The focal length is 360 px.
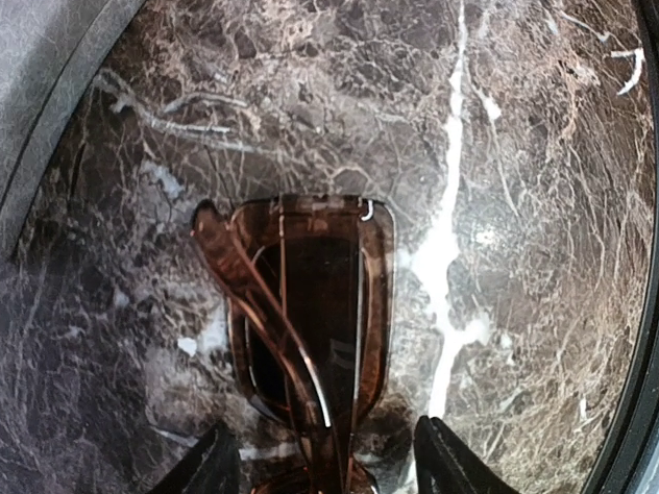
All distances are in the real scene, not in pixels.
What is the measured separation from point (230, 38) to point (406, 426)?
135 millimetres

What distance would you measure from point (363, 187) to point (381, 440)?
0.078m

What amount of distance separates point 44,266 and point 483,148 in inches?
5.80

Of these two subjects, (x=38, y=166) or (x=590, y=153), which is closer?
(x=38, y=166)

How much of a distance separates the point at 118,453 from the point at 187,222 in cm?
8.0

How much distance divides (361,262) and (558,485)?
0.439ft

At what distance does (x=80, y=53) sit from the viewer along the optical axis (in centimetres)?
7.8

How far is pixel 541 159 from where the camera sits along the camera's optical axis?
0.110 metres

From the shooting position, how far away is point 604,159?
115 millimetres

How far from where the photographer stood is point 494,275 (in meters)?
0.106

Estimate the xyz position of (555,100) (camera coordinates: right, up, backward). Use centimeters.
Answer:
(8.9, 5.7, -11.3)

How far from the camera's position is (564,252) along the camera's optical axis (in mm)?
110

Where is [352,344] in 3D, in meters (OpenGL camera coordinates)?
(0.006, -0.026, -0.094)

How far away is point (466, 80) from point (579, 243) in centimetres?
7.2

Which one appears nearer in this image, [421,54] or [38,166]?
[38,166]

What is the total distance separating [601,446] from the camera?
111mm

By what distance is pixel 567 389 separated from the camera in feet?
0.358

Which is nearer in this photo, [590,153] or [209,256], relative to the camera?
[209,256]

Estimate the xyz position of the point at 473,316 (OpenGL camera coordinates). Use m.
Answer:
(0.045, -0.022, -0.105)

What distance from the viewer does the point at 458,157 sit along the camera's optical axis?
106 mm

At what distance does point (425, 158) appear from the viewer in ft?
0.343
